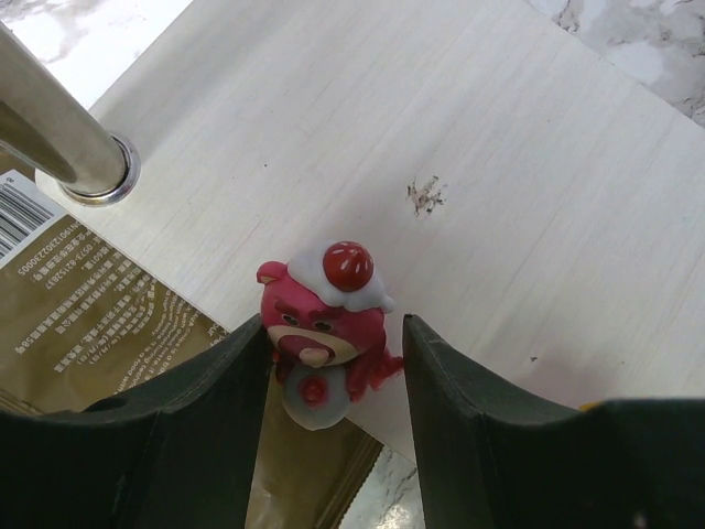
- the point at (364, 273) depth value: 5 inches
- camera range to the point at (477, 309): 7 inches
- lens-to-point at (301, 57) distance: 7 inches
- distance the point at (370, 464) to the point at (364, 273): 5 inches
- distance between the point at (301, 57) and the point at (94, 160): 4 inches
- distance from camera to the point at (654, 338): 7 inches
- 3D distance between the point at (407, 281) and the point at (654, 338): 4 inches
